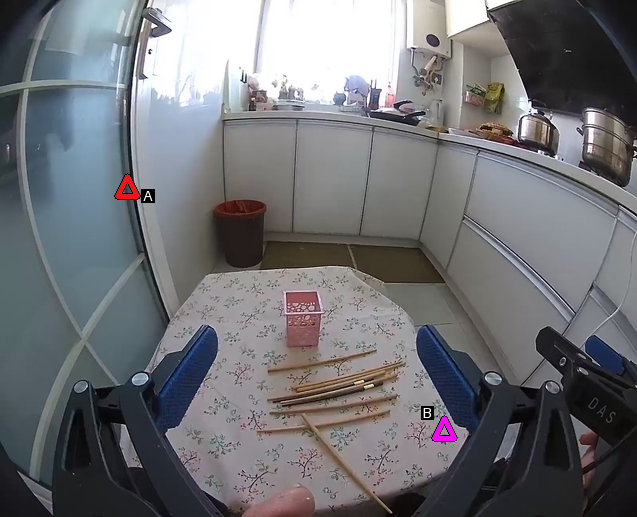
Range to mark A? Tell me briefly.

Maybe 36.6 cm.

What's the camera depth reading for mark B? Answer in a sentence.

That's 33.1 cm.

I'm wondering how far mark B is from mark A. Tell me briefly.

~77.3 cm

